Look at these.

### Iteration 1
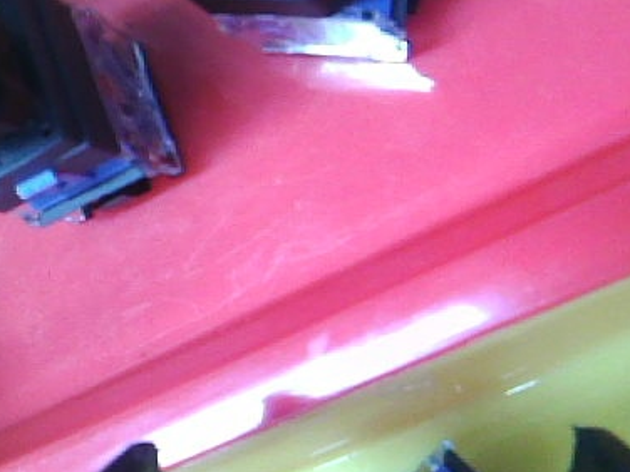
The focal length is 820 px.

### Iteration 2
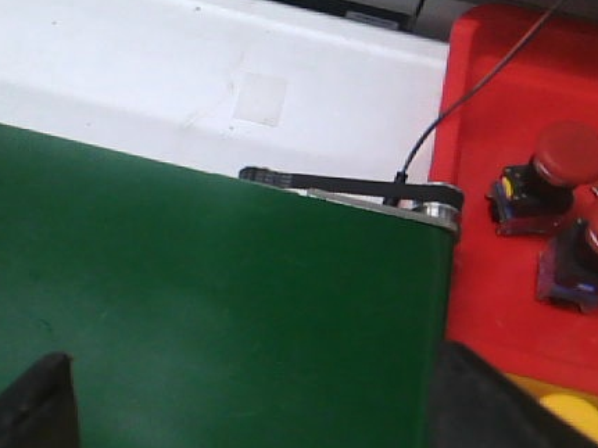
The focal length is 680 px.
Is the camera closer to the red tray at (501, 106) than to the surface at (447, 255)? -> no
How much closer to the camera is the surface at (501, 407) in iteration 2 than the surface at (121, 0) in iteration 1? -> 0.101 metres
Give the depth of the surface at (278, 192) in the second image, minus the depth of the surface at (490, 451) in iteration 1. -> 0.183 metres
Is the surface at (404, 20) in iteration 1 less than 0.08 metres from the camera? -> no
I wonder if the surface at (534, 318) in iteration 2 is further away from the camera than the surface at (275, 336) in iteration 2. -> yes
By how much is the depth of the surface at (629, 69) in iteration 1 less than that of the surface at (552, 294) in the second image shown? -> 0.241 metres
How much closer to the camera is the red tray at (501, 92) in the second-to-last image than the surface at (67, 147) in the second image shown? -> 0.176 metres
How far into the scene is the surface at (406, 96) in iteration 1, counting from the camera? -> about 0.169 metres
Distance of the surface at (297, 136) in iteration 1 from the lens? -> about 0.176 metres
